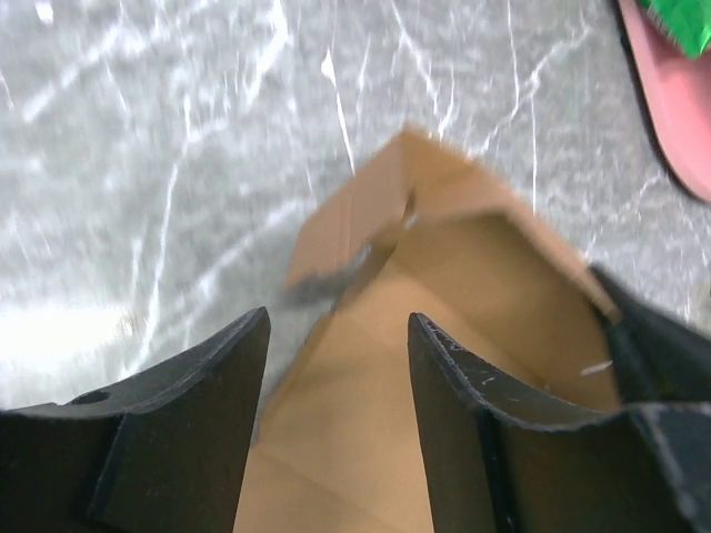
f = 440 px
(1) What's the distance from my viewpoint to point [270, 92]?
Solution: 299 mm
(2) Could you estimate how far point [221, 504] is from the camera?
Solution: 102 mm
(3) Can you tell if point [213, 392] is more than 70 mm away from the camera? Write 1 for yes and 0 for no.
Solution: 1
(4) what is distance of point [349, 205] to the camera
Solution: 215 mm
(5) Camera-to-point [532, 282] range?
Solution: 254 mm
